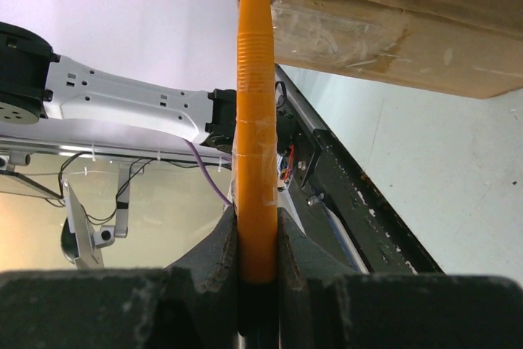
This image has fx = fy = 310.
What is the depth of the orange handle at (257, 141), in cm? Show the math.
Actual span ≈ 1.4 cm
Edge pixels: (234, 141), (276, 141)
Span in pixels = 276 − 234 = 42 px
Distance = focal length × actual span / span in pixels = 310 × 1.4 / 42 = 10.3 cm
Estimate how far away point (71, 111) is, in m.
0.37
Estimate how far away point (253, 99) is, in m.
0.10
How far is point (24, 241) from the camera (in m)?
1.22
